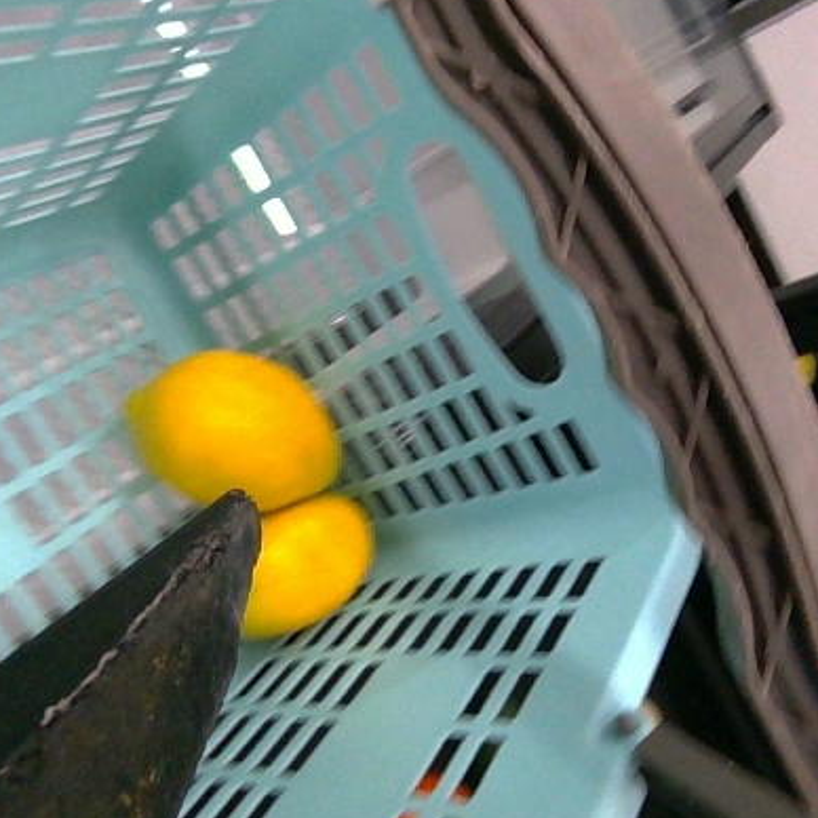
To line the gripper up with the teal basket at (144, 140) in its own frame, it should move 16.0 cm left and 2.8 cm down.
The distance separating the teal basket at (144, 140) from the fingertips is 30.7 cm.
